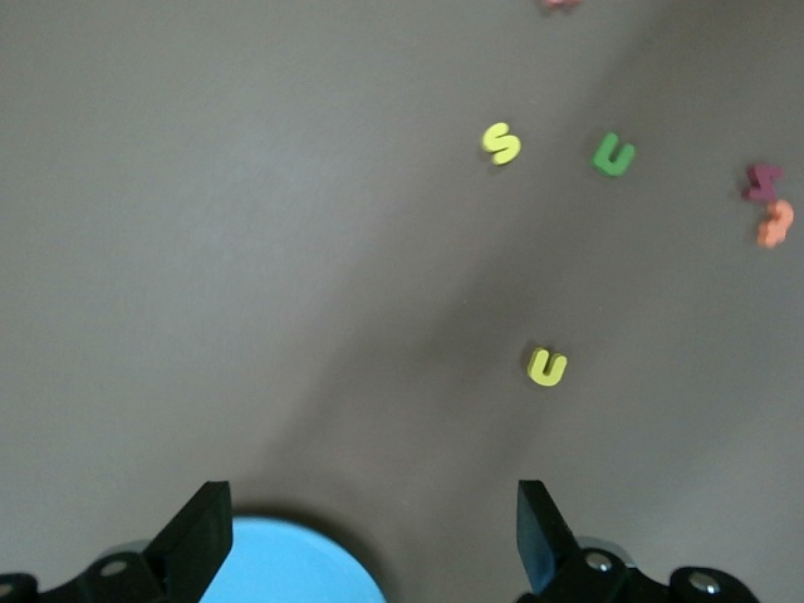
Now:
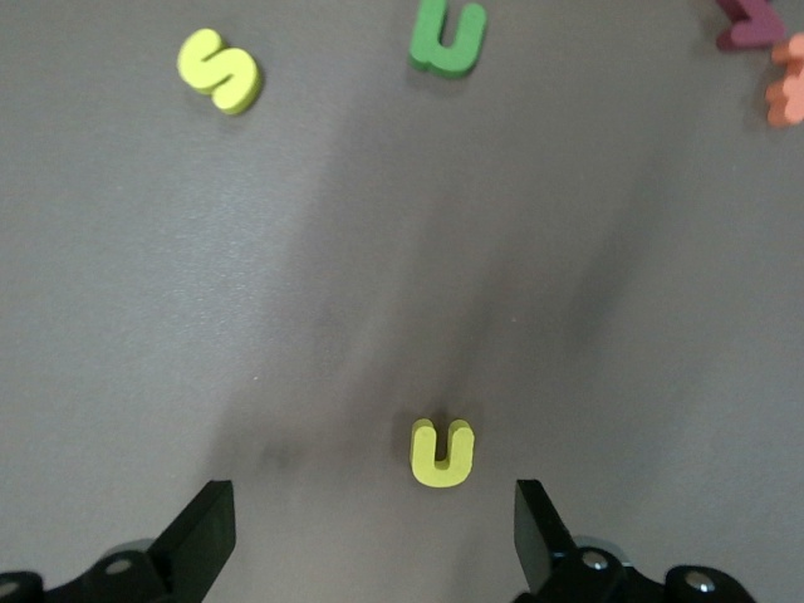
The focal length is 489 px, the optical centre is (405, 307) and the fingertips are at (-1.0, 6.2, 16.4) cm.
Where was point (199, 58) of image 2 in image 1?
[494, 136]
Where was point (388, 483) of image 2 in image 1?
[508, 380]
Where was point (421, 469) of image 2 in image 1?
[534, 373]
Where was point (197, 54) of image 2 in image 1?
[494, 134]
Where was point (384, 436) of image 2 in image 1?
[519, 351]
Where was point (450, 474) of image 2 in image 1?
[549, 379]
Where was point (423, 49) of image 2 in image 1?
[600, 159]
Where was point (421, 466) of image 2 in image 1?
[535, 371]
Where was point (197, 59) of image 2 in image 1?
[493, 136]
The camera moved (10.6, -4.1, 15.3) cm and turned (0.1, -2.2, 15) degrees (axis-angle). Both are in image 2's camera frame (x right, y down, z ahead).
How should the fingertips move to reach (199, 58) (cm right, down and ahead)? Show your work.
In image 1: (494, 136)
Lens distortion: small
Corrected for the turn = (494, 136) rotated by (-0.1, 2.2, -15) degrees = (466, 116)
Disparity in x = 466 - 199 = 267 px
Pixels from centre = 466 - 405 = 61 px
Depth = (focal length * move right - pixels from centre * move ahead) / disparity = (489 * 10.6 - 61 * 15.3) / 267 = (5183.4 - 933.3) / 267 = 4250.1 / 267 = 15.9 cm
Right of the camera = (x - centre x) * depth / focal length = (199 - 405) * 15.9 / 489 = -6.7 cm
Down from the camera = (y - centre y) * depth / focal length = (58 - 307) * 15.9 / 489 = -8.1 cm
Offset = (right, down, depth) - fingertips = (-6.7, -8.1, 15.9) - (-1.0, 6.2, 16.4) = (-5.7, -14.3, -0.5) cm
Would the fingertips close on that exact spot? no
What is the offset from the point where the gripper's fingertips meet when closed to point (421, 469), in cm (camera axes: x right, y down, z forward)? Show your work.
In image 1: (534, 373)
Lens distortion: small
Corrected for the turn = (534, 373) rotated by (-0.1, 2.2, -15) degrees = (567, 336)
Disparity in x = 567 - 421 = 146 px
Pixels from centre = 567 - 405 = 162 px
Depth = (focal length * move right - pixels from centre * move ahead) / disparity = (489 * 10.6 - 162 * 15.3) / 146 = (5183.4 - 2478.6) / 146 = 2704.8 / 146 = 18.5 cm
Right of the camera = (x - centre x) * depth / focal length = (421 - 405) * 18.5 / 489 = 0.6 cm
Down from the camera = (y - centre y) * depth / focal length = (469 - 307) * 18.5 / 489 = 6.1 cm
Offset = (right, down, depth) - fingertips = (0.6, 6.1, 18.5) - (-1.0, 6.2, 16.4) = (1.6, -0.1, 2.1) cm
Would the fingertips close on that exact spot? no
